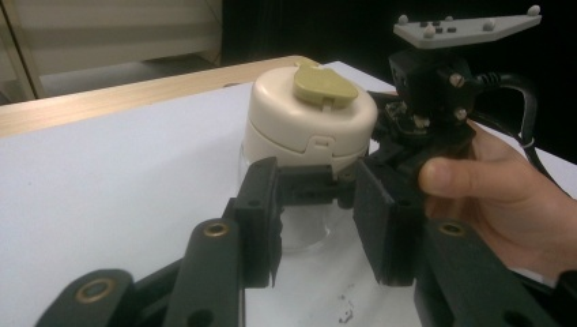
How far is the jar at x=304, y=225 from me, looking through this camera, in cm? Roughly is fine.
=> 20 centimetres
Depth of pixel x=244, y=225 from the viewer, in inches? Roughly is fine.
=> 3 inches
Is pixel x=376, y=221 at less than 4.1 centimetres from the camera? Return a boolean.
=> false
